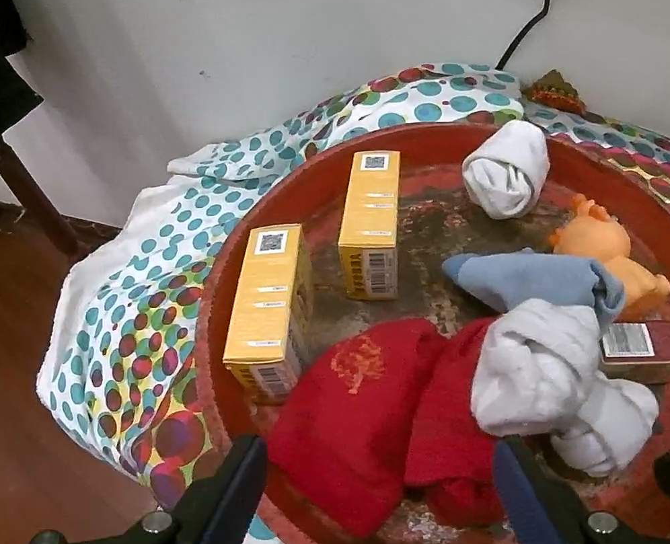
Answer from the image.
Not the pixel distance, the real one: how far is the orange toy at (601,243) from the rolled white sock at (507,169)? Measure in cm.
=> 8.1
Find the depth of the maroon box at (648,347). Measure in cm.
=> 17.0
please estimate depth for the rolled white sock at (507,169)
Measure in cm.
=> 24.8
